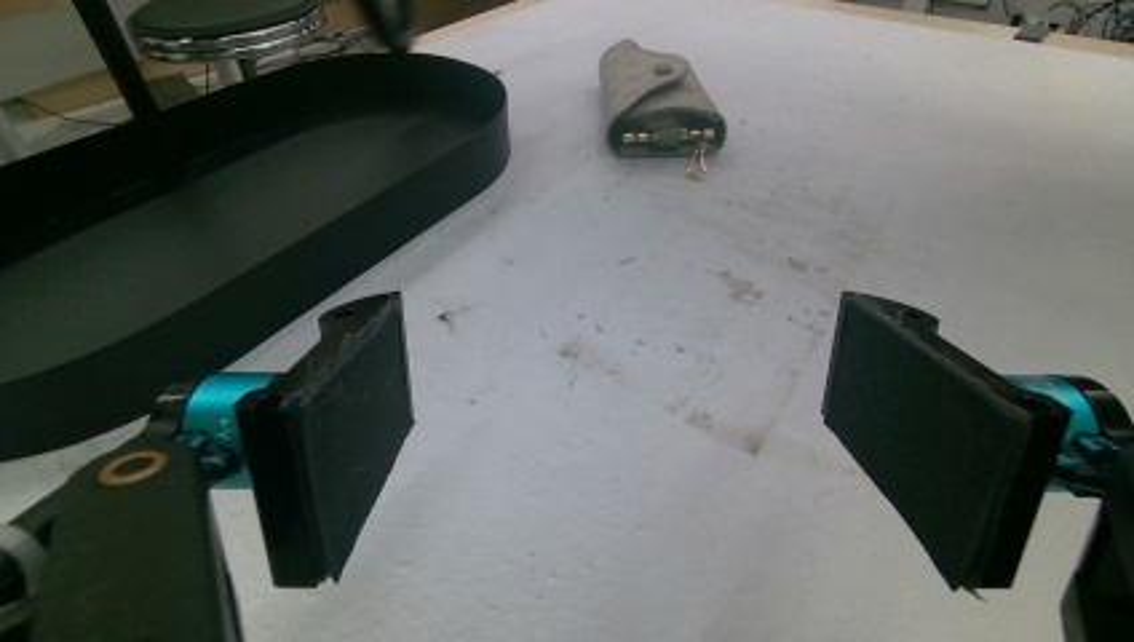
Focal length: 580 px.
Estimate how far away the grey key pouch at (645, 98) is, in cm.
31.1
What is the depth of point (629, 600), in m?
0.142
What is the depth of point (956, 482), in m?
0.074
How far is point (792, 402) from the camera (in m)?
0.188
